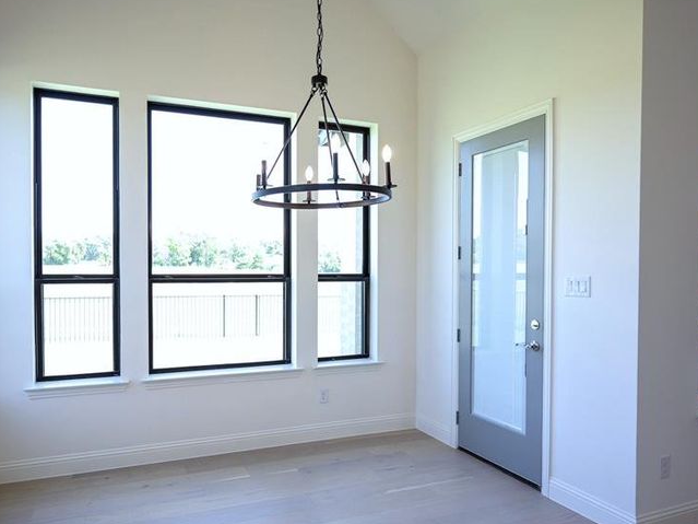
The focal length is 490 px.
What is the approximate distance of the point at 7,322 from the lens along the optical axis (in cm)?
305

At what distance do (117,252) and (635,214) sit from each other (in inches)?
129

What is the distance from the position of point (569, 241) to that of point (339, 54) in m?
2.38

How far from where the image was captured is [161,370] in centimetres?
360

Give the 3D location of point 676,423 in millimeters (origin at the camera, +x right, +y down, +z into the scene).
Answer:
(1821, 914, 2940)

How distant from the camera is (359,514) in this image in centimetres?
289

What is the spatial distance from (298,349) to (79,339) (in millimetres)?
1689

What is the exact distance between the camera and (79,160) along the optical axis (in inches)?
133

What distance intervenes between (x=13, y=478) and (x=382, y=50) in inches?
173

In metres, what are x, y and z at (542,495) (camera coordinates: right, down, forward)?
(1.23, 1.51, 3.27)

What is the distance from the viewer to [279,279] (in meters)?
4.07

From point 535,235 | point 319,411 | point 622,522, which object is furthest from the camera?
point 319,411

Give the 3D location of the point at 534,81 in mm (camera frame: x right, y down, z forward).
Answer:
(1211, -1190, 3439)

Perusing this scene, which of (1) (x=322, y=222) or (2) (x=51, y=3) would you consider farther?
(1) (x=322, y=222)

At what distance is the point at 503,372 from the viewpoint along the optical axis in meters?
3.68

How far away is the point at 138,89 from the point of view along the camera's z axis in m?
3.43

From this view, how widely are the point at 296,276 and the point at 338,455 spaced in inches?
57.3

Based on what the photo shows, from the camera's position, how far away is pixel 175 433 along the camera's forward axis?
3.56m

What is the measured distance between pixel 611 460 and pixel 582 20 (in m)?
2.56

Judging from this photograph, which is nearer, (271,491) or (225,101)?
(271,491)

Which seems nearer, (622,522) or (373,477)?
(622,522)

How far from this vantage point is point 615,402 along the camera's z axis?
290 centimetres

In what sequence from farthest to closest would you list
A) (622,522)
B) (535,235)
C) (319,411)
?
(319,411)
(535,235)
(622,522)
